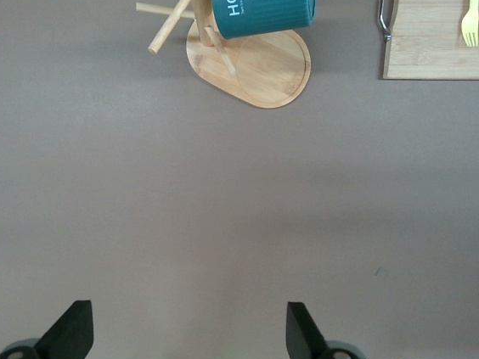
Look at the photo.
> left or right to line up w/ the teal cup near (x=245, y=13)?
right
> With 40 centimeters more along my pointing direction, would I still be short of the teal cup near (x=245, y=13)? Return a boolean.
false
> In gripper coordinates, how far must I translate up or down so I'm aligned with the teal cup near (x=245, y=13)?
up by 23.7 centimeters
